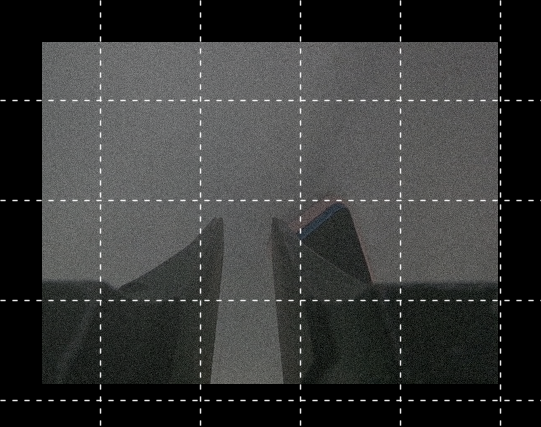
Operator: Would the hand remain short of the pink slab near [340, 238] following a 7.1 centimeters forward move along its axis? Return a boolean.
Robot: False
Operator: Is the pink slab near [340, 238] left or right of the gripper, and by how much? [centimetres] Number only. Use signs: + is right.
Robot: 7.5
